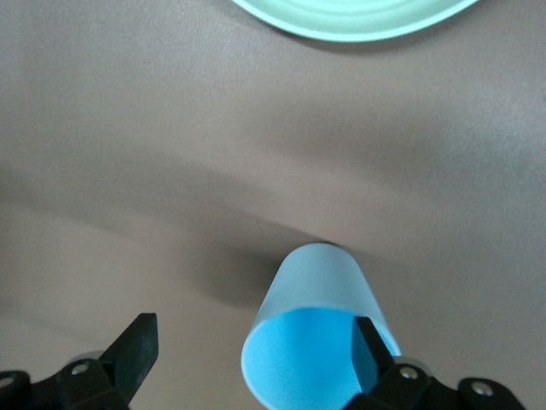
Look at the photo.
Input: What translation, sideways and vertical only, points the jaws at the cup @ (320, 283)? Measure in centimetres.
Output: Right 3.3 centimetres, up 2.5 centimetres
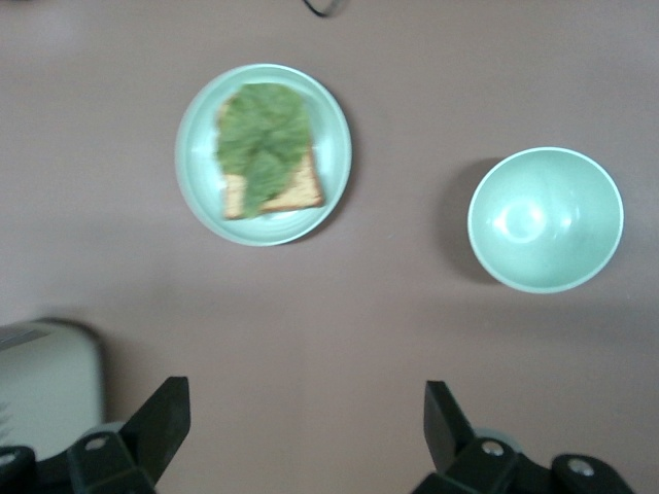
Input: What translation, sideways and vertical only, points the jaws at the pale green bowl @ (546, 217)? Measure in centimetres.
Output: Right 22.8 centimetres, up 7.5 centimetres
